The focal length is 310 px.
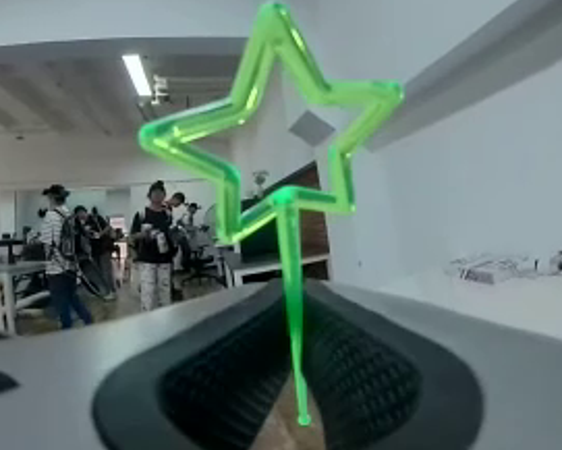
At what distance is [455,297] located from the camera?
2.691 ft

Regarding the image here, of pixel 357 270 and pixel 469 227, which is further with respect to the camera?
pixel 357 270

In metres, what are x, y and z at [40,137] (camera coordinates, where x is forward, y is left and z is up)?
(5.517, 5.084, 1.513)

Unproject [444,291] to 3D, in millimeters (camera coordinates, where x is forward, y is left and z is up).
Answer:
(902, -482, -218)

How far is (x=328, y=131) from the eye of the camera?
1745 mm

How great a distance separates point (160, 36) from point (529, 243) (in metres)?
1.995

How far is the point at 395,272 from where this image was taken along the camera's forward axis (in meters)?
1.696

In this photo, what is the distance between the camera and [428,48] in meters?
0.894

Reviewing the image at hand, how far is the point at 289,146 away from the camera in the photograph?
283.3 centimetres

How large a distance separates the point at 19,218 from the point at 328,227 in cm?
717.9

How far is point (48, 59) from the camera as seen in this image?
1.576 meters

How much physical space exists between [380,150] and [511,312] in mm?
1157

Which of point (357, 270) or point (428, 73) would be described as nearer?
point (428, 73)

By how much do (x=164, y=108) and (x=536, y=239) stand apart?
15.877 ft

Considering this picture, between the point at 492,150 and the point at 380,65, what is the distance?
0.598 m

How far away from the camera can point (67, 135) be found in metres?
5.667

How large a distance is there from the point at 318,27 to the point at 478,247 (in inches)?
60.68

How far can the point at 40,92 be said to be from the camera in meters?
4.347

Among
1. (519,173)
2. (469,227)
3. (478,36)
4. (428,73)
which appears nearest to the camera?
(478,36)

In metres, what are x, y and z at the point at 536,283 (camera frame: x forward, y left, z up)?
(0.720, -0.666, -0.195)

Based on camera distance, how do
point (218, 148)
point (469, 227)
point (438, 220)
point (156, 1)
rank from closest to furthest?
point (469, 227) → point (438, 220) → point (156, 1) → point (218, 148)

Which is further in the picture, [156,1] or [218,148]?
[218,148]

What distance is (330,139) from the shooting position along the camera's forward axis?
5.810 feet
